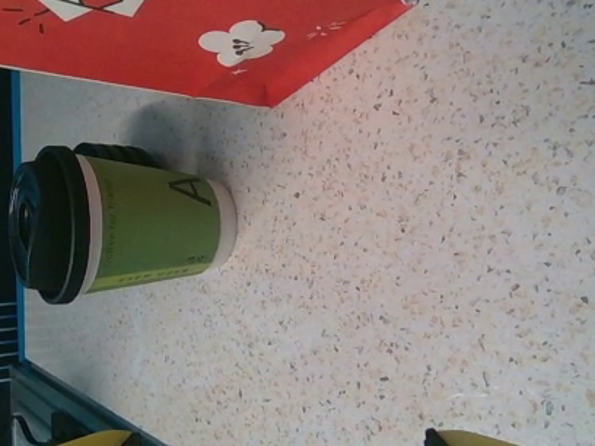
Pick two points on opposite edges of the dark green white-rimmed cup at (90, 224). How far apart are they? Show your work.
Actual size ~ 13.4 cm
Edge pixels: (9, 224), (235, 224)
Size in the image = 235 - 9 = 226 px
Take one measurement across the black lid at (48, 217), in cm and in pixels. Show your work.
Actual size ~ 8.4 cm
Edge pixels: (48, 147), (48, 300)
Size in the image = 300 - 147 = 153 px
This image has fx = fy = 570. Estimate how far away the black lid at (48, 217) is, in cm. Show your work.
Distance from the camera = focal length * actual size / size in the image = 570 * 8.4 / 153 = 31.3 cm
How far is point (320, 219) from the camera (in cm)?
30.7
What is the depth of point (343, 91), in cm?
29.1
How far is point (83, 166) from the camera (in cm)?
30.4
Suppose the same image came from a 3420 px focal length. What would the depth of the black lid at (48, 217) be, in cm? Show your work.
Distance from the camera = focal length * actual size / size in the image = 3420 * 8.4 / 153 = 187.8 cm
